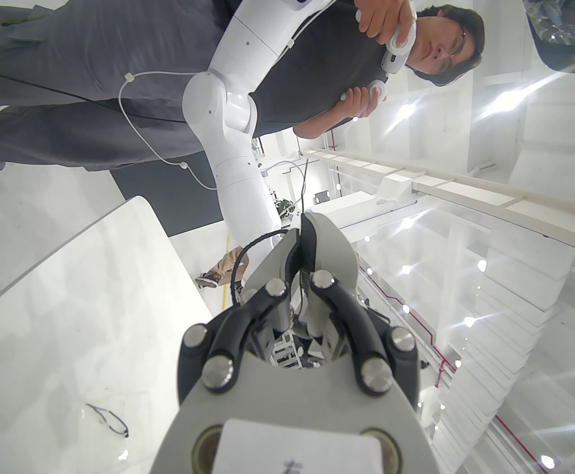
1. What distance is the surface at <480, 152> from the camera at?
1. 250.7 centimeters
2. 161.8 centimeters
1.
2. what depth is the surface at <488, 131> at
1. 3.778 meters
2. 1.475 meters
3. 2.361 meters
3.
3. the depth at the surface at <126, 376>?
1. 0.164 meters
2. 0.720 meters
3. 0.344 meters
3.
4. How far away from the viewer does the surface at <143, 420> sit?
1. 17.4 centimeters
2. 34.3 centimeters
2.
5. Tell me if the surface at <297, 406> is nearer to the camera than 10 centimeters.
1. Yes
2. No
1.
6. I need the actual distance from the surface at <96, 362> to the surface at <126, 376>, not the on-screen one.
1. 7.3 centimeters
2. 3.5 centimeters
1.
